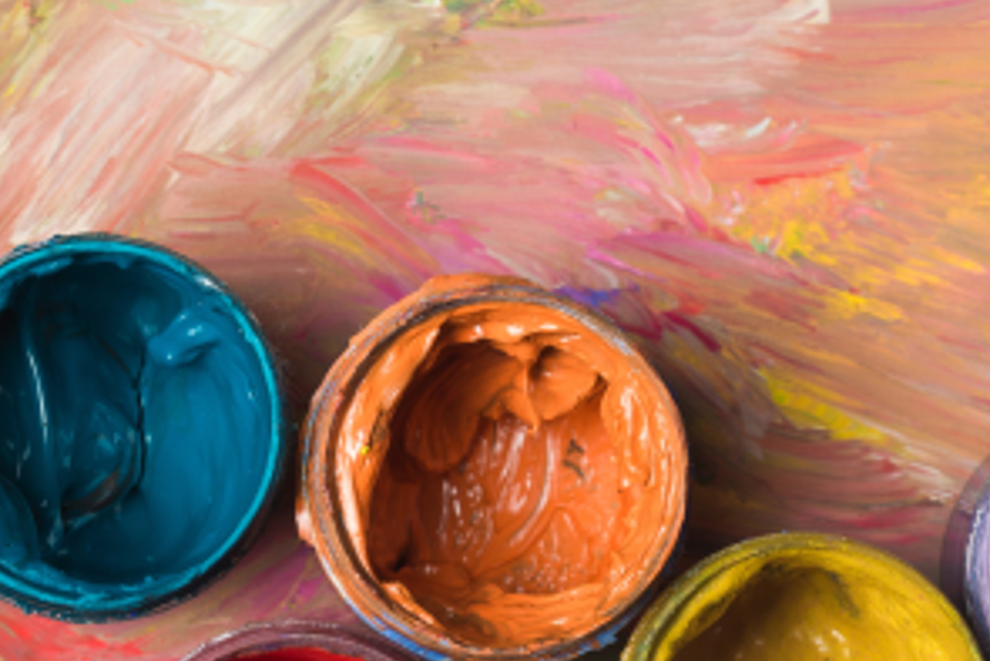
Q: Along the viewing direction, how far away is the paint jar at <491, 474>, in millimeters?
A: approximately 235mm
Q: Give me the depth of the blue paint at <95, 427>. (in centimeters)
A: approximately 23.5cm
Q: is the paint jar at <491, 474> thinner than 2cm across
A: no
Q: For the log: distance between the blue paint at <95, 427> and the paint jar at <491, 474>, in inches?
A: approximately 1.6in
